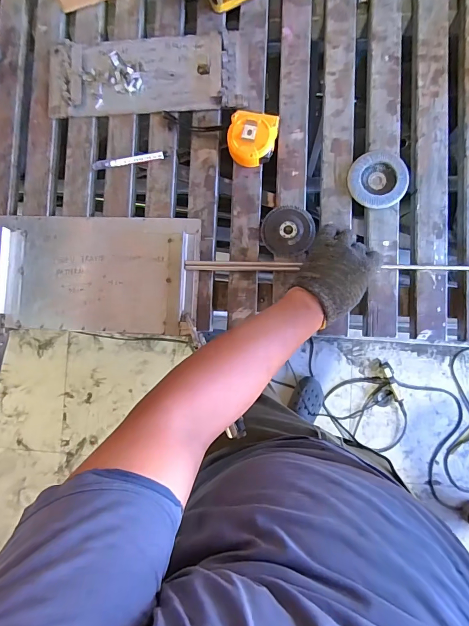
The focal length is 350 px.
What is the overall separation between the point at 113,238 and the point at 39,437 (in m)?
1.310

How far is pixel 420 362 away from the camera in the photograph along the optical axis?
138.9 cm

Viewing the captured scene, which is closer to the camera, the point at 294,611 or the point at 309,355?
the point at 294,611

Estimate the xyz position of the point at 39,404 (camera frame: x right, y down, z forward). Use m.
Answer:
(-0.852, 0.399, 1.517)

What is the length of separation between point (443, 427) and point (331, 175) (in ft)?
3.994

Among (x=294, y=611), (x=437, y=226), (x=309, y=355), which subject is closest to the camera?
(x=294, y=611)

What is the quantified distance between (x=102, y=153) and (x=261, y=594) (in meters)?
0.668

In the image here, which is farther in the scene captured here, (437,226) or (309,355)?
(309,355)

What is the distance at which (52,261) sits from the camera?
613mm

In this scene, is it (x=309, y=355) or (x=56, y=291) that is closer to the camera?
(x=56, y=291)

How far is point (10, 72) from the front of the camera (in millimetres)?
629

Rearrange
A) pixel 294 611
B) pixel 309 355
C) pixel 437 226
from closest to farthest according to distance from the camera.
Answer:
pixel 294 611, pixel 437 226, pixel 309 355

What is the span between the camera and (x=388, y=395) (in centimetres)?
135.7

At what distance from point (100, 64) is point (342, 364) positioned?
124.4 centimetres

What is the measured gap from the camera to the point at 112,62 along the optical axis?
1.990 ft

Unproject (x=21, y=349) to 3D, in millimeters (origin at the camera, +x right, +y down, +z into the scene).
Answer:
(-932, 160, 1521)

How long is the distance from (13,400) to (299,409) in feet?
4.099

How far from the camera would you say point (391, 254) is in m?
0.567

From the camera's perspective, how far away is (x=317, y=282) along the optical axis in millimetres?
478

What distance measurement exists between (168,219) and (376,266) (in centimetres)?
34.7

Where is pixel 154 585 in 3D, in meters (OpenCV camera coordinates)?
(-0.053, 0.181, 0.231)

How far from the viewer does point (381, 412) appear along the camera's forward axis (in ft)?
4.484

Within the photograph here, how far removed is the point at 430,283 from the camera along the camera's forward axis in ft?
1.843
